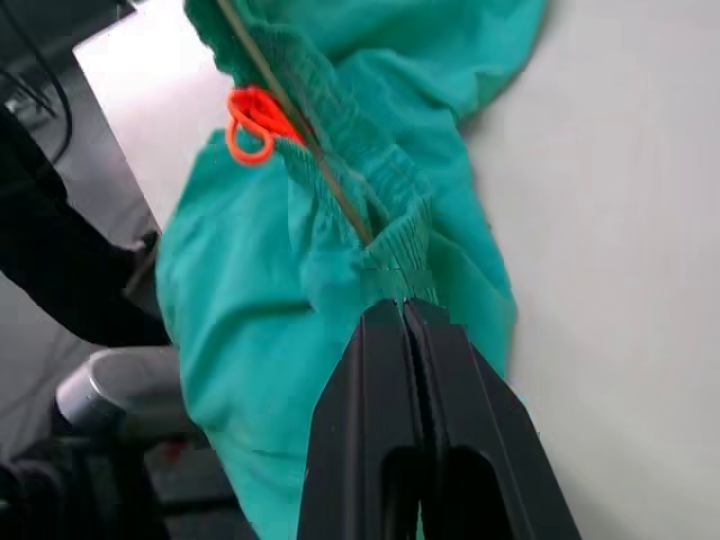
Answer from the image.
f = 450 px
Q: Roughly how much farther back than the spot at pixel [395, 329] is the spot at pixel [107, 500]? Give it in centimetres.
A: Depth difference is 23.6cm.
Q: Roughly how much farther back than the spot at pixel [185, 374] is the spot at pixel [461, 17]? Give it in centimetres.
A: Depth difference is 8.1cm.
Q: Roughly how much farther back than the spot at pixel [432, 164] is the spot at pixel [124, 124]? Give it in centimetres.
A: Depth difference is 19.0cm.
Q: What is the Euclidean distance between the spot at pixel [395, 329] and the spot at pixel [432, 164]? Give it in centimetres.
A: Best guess: 17.5cm.
Q: What's the camera depth reading for the spot at pixel [187, 270]? Give it in centimetres.
A: Approximately 22.6cm.
